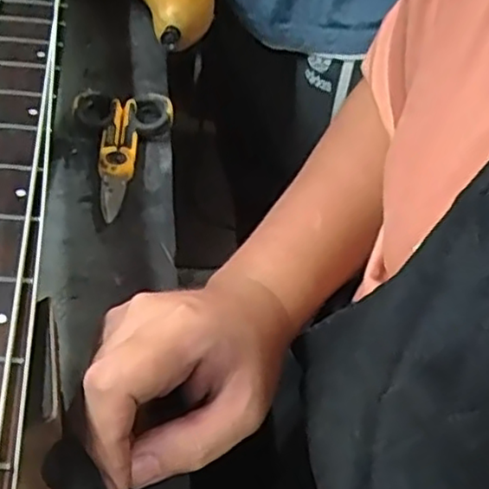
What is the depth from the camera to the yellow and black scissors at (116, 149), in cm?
48.6
